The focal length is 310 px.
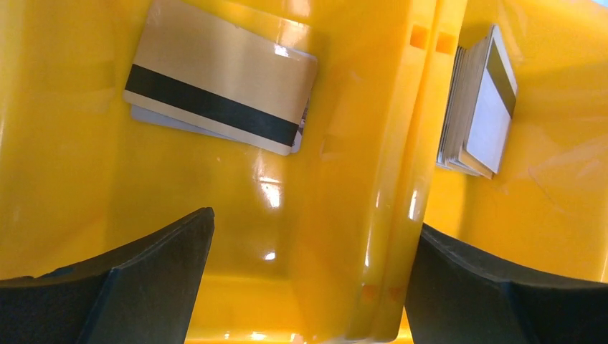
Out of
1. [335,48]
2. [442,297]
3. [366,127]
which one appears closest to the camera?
[442,297]

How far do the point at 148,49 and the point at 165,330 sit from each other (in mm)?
120

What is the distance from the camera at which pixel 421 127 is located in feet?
0.331

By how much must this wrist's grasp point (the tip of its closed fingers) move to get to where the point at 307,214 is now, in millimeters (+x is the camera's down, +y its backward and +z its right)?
(2, -14, 3)

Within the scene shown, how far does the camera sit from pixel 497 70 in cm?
15.1

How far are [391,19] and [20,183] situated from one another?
127mm

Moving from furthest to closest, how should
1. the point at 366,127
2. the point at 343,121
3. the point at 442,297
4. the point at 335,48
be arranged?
the point at 335,48 → the point at 343,121 → the point at 366,127 → the point at 442,297

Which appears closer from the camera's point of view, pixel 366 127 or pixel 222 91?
pixel 366 127

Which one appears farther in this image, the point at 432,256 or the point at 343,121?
the point at 343,121

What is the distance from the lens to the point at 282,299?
16.1 cm

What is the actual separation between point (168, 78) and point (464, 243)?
0.472ft

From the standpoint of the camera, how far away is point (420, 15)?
0.322 ft

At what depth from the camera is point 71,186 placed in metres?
0.112

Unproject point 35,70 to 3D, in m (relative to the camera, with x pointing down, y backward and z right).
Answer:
(-0.030, -0.087, -0.077)

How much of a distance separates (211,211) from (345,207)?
66 millimetres

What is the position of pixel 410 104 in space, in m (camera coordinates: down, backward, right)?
(-0.023, -0.101, 0.034)

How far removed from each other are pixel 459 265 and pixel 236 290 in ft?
0.380

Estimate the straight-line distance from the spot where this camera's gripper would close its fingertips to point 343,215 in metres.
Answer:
0.032

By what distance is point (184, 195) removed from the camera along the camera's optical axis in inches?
6.25

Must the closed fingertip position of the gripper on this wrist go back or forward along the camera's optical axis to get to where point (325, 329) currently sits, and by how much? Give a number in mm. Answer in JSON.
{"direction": "back", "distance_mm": 30}

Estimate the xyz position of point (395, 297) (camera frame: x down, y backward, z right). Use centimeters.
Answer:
(4.1, -10.4, 3.0)

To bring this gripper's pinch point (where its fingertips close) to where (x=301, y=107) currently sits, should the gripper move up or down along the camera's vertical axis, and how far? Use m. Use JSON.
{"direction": "up", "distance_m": 0.056}

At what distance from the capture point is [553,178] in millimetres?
167

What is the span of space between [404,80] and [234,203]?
107 millimetres

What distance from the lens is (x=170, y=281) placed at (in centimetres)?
10.2

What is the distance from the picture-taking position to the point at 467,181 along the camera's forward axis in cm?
20.3

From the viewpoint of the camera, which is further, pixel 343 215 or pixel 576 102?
pixel 576 102
